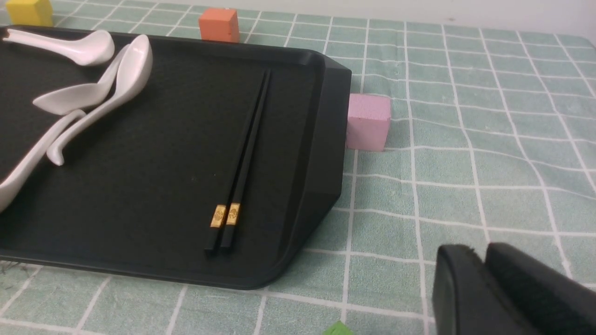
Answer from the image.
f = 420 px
Any idea how far the spot at pixel (x=354, y=171) is from the spot at pixel (x=421, y=197)? In centimetres, please. Just the number. Answer: 6.0
Any idea how far the spot at pixel (x=235, y=88) is from the chopsticks seen at (x=247, y=154)? In centimetres, please. Just the number. Answer: 11.0
Determine whether the spot at pixel (x=511, y=223) is positioned at a distance of less than 20 centimetres from the camera. True or false? Answer: false
